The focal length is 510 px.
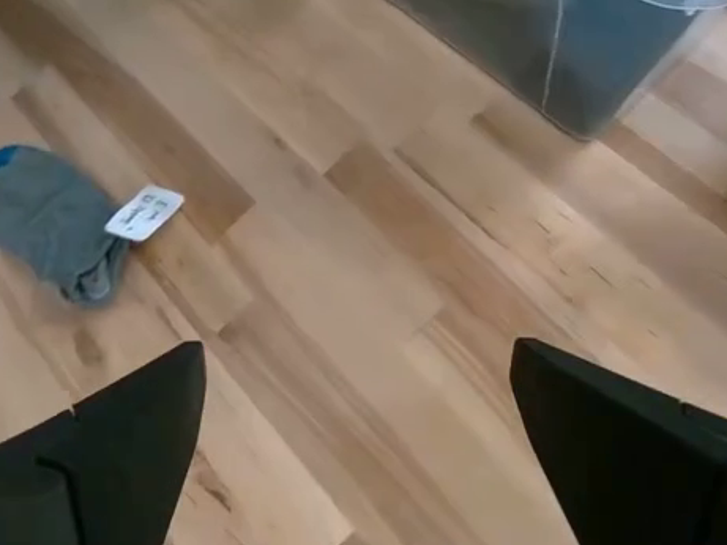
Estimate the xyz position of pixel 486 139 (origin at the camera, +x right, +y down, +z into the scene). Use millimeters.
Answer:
(79, -86, 340)

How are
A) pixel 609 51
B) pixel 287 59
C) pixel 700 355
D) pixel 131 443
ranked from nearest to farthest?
1. pixel 131 443
2. pixel 609 51
3. pixel 700 355
4. pixel 287 59

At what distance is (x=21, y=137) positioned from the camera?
390 millimetres

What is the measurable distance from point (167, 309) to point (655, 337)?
0.980 ft

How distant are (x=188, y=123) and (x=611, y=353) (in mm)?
321

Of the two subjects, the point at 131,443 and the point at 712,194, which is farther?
the point at 712,194

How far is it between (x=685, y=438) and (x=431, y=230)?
266mm

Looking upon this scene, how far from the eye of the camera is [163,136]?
37.3 cm

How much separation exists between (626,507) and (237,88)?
1.205 feet

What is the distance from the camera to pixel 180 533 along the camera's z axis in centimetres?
30.3

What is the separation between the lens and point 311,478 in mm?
302

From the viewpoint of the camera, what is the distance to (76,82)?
15.59 inches

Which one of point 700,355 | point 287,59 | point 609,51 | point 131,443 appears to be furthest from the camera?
point 287,59

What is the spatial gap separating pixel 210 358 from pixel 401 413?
0.13 meters

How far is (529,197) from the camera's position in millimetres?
327

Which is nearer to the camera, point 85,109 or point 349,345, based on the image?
point 349,345

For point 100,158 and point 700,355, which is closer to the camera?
point 700,355

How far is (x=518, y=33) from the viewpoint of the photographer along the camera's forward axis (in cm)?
28.9

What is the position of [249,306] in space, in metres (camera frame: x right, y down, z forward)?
(-0.075, 0.022, 0.333)

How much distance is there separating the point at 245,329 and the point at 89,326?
0.12m

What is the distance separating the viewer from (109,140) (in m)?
0.38

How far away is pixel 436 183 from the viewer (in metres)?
0.34

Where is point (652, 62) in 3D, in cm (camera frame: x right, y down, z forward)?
(13.6, -10.0, 25.2)
